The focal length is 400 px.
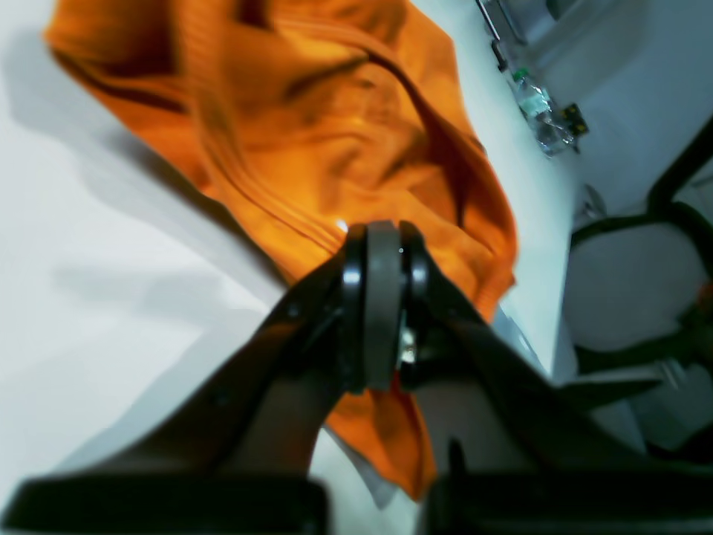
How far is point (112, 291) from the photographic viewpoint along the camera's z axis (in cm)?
13.2

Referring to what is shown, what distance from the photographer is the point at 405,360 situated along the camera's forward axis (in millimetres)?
99

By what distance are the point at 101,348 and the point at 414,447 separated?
0.386 ft

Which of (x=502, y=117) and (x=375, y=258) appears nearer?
(x=375, y=258)

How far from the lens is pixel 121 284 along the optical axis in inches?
5.28

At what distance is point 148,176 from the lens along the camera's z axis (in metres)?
0.15

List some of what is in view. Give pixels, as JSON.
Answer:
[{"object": "chair", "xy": [628, 290]}, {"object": "orange fabric", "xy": [310, 134]}]

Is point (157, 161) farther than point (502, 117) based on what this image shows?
No

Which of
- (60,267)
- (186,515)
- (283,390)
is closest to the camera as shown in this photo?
(186,515)

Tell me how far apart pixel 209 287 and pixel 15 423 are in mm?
67

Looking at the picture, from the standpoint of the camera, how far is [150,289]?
0.458ft

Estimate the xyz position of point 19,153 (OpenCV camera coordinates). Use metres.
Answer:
(-0.103, -0.035, 0.129)

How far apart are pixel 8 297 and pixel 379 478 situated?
14.6 centimetres

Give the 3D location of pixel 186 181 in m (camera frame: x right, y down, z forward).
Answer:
(-0.067, -0.034, 0.164)

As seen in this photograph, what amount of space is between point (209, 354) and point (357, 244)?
0.08 m

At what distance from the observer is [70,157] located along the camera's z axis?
0.14m

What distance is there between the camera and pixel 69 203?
0.13 m

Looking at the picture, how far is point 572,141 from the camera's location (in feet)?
2.92
